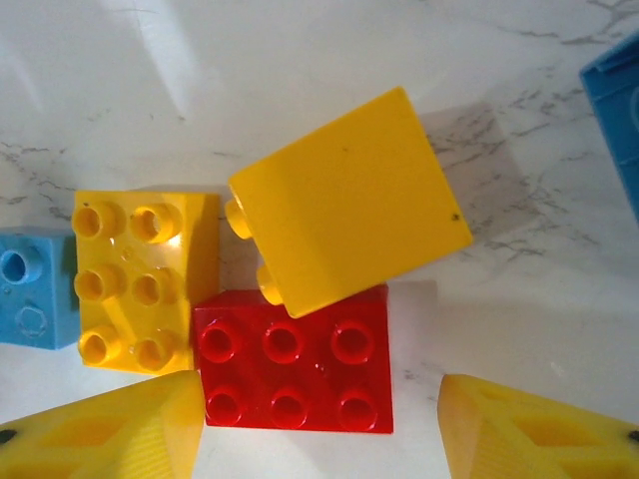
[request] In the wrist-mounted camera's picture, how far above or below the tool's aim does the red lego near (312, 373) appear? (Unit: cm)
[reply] 0.6 up
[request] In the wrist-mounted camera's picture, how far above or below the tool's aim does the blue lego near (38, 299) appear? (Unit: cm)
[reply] 1.4 up
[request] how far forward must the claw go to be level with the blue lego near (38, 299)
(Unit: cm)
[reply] 1.9
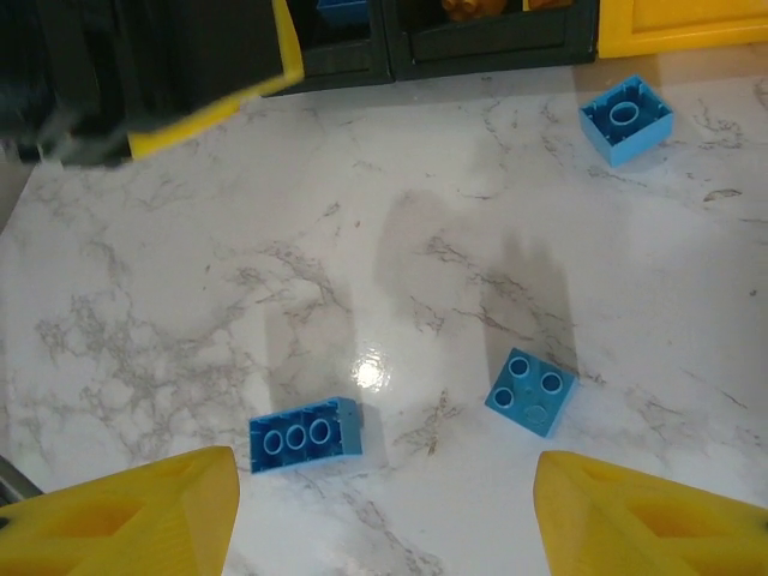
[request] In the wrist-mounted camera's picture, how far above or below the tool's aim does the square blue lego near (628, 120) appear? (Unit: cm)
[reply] 5.2 up
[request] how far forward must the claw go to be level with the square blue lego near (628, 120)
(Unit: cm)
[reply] 17.8
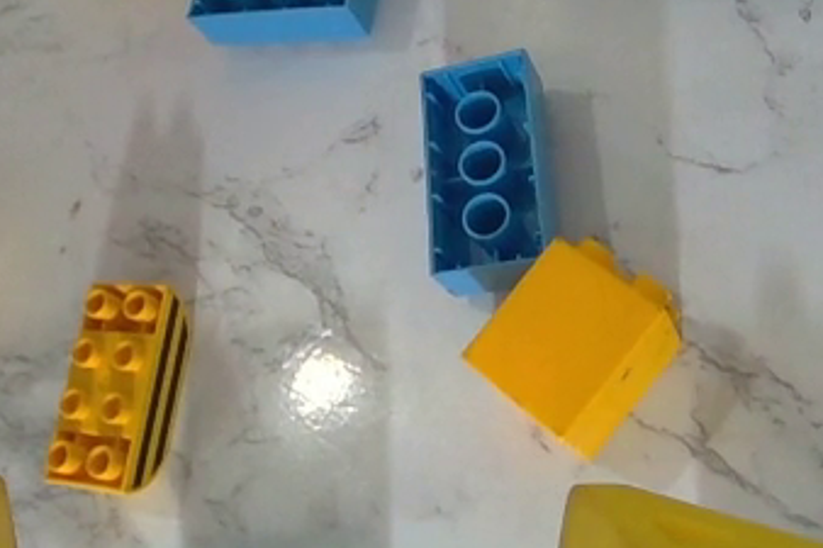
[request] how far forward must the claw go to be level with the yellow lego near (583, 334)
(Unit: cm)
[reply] 11.6
